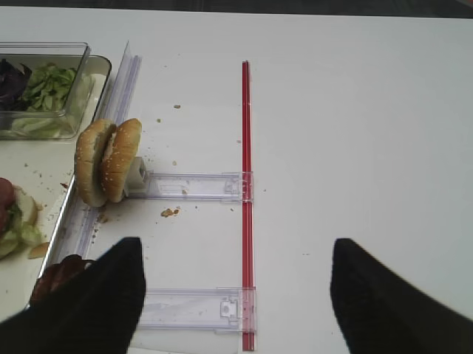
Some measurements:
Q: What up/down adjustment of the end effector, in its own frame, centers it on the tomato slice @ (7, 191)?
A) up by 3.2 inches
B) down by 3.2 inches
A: B
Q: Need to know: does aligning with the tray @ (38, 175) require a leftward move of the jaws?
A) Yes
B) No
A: A
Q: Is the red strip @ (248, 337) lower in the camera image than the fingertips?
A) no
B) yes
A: B
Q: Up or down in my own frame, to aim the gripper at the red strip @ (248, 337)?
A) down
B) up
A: A
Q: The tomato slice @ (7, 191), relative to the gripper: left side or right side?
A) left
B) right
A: A
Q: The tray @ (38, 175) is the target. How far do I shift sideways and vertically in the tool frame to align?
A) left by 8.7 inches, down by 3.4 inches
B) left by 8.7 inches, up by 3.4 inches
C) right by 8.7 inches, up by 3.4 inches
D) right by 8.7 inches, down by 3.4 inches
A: A
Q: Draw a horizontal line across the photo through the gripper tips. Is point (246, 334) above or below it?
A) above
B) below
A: B
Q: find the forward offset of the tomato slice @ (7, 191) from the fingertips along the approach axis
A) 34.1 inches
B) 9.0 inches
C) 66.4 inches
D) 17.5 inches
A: B
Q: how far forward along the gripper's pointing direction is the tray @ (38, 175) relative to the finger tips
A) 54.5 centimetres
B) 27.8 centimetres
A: B
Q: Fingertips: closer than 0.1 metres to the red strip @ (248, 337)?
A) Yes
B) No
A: B
